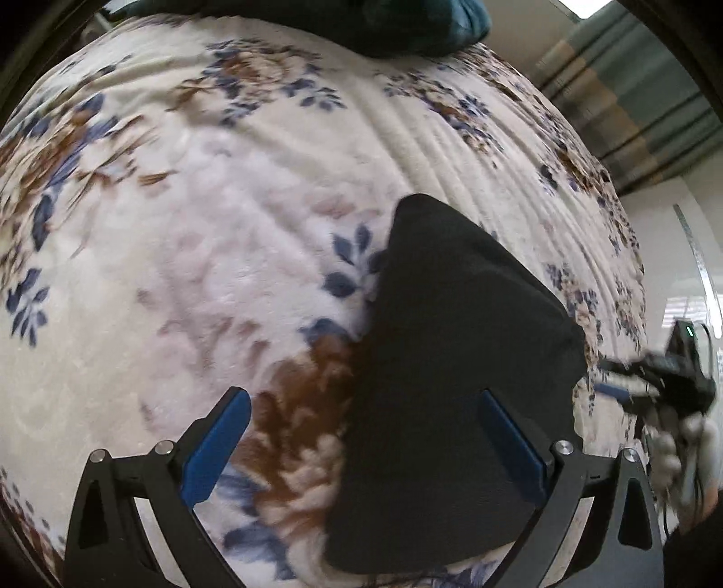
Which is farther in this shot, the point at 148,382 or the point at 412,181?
the point at 412,181

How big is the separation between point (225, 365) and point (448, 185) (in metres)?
0.276

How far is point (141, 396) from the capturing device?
0.388ft

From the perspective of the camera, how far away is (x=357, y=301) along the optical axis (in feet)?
0.639

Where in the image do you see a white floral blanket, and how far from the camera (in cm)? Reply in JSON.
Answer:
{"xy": [203, 271], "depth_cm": 15.4}

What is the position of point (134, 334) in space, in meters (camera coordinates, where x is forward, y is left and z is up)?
(0.125, 0.139, -0.017)

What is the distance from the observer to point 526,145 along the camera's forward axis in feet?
1.344

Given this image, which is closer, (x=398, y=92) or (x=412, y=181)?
(x=412, y=181)

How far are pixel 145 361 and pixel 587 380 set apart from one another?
0.510m

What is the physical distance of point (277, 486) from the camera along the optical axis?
5.41 inches

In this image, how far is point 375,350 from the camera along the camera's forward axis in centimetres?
18.1

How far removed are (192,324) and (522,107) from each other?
2.613 feet

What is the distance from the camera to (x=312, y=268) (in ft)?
0.614

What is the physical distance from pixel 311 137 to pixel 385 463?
0.269 m

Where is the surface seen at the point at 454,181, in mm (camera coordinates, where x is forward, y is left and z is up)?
(282, -103, 141)

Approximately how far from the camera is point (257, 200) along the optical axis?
183 millimetres

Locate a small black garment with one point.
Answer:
[457,362]

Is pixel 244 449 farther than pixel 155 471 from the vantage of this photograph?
Yes

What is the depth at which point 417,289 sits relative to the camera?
19.6cm
